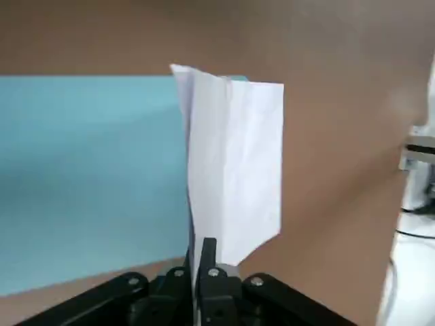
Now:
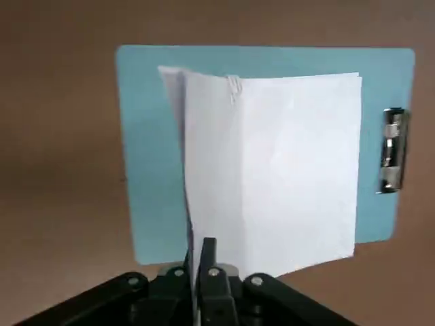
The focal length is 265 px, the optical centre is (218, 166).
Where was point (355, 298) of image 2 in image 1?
hidden
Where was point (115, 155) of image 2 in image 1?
out of view
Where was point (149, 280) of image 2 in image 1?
on the gripper
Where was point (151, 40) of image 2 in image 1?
out of view
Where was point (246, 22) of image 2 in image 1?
[83, 55]
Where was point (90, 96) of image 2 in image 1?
out of view
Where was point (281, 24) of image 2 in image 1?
[121, 57]
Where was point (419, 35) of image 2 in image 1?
[255, 67]
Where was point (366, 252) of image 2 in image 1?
hidden
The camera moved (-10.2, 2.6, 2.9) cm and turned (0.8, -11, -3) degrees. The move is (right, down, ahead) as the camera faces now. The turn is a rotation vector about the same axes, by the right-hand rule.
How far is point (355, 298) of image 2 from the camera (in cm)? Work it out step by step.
In image 1: hidden, so can't triangulate
Estimated depth: about 33.7 cm
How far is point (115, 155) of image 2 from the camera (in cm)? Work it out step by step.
In image 1: out of view, so can't triangulate
Estimated depth: about 25.7 cm
